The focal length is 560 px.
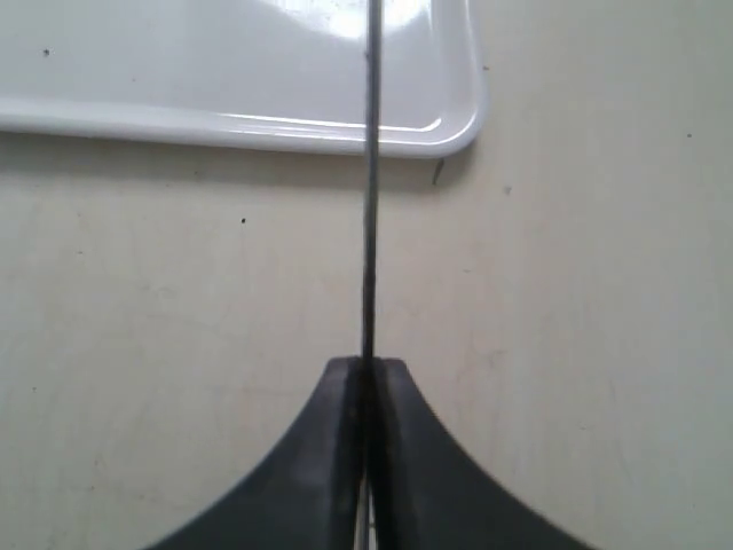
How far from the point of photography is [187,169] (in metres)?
0.222

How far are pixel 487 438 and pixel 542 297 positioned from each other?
6.2cm

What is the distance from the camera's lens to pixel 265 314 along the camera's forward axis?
0.675 feet

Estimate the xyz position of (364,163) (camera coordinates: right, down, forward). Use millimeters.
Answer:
(0, -36, 238)

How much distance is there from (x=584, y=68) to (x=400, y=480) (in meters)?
0.265

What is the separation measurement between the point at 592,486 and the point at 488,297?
0.250 feet

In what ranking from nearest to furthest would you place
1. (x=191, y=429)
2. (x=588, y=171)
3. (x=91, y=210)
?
(x=191, y=429)
(x=91, y=210)
(x=588, y=171)

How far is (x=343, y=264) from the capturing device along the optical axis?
21.9cm

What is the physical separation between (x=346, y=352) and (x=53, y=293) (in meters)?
0.103

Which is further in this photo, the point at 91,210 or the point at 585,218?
the point at 585,218

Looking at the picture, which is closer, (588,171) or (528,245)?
(528,245)

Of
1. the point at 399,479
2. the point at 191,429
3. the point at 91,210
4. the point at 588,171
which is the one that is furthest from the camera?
the point at 588,171

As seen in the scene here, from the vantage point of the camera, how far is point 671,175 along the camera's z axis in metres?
0.268

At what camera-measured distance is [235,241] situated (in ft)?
0.704

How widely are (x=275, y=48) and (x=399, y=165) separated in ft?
0.249

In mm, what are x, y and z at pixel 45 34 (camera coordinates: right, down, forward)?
(-129, -87, 231)

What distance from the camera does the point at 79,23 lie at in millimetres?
236

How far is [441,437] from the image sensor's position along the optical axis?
8.5 cm

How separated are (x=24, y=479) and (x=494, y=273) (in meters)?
0.177

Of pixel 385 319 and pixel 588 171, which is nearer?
pixel 385 319

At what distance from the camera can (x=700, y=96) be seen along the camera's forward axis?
0.292 meters

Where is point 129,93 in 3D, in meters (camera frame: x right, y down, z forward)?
(-0.094, -0.063, 0.228)

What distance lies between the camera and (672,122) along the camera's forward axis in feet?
0.923
